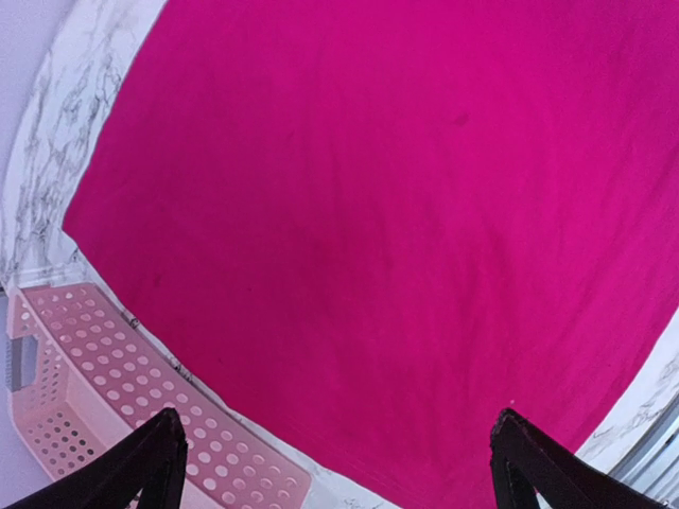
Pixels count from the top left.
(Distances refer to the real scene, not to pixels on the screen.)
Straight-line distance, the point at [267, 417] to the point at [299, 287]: 10.7 cm.
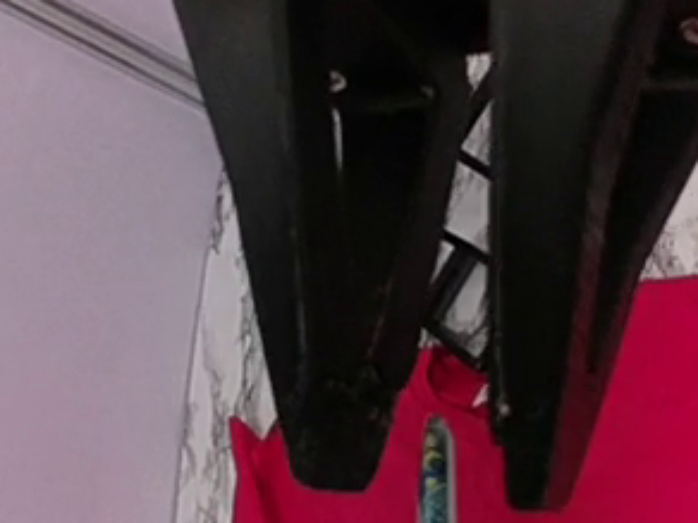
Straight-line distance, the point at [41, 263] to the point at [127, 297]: 9.6 cm.
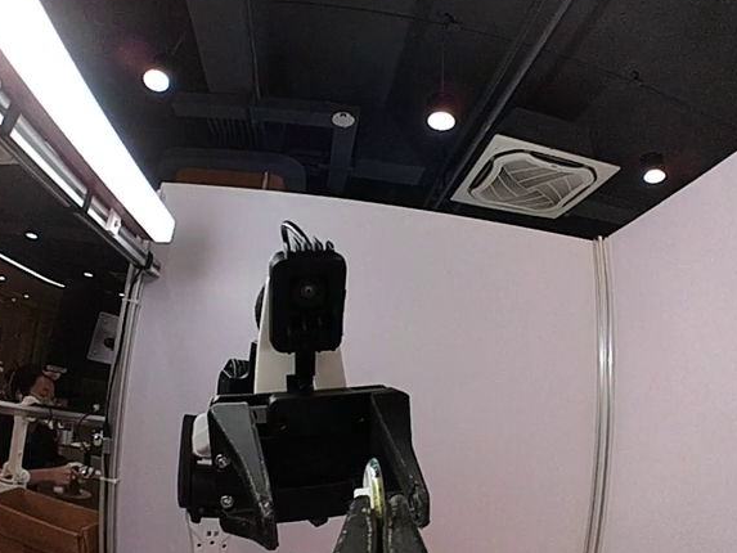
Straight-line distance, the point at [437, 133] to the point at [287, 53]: 121.2 cm.
